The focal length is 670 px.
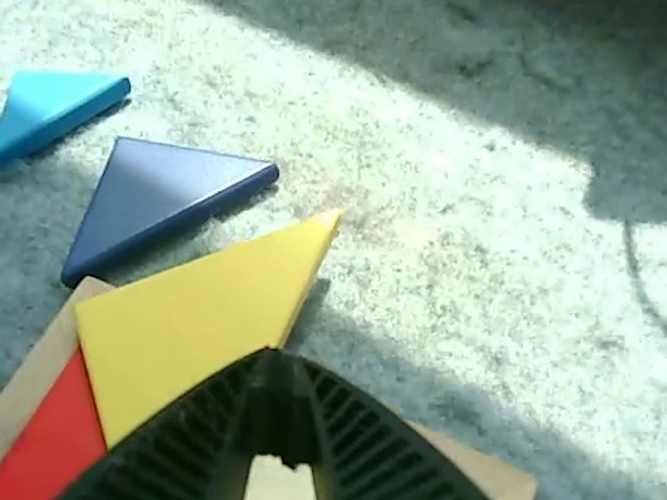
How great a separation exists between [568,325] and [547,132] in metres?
0.07

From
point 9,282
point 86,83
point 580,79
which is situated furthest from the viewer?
point 580,79

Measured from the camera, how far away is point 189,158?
193 mm

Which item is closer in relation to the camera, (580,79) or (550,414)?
(550,414)

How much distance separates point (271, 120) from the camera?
0.700 ft

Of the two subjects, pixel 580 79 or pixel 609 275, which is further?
pixel 580 79

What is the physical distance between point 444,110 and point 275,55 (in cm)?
6.0

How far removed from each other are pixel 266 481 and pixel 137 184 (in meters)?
0.09

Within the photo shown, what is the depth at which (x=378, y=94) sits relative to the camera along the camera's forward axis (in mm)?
221

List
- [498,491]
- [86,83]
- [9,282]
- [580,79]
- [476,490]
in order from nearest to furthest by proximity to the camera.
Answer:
[476,490] → [498,491] → [9,282] → [86,83] → [580,79]

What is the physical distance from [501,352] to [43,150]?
146 mm

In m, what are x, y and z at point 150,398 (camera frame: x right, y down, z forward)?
(-0.042, 0.034, 0.156)

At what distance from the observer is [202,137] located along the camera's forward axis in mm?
209

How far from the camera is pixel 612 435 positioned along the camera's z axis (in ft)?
0.56

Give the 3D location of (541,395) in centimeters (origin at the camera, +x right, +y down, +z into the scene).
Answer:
(5.3, 3.7, 17.4)

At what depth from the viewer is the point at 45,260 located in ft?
0.61

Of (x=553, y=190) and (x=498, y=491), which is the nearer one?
(x=498, y=491)

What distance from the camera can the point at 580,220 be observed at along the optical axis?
201 millimetres

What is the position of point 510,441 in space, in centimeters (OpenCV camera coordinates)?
(4.4, 4.7, 16.7)

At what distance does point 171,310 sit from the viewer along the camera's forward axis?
163 mm

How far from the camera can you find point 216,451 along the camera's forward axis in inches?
3.86

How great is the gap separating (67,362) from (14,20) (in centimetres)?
13.1

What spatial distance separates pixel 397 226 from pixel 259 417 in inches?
3.78
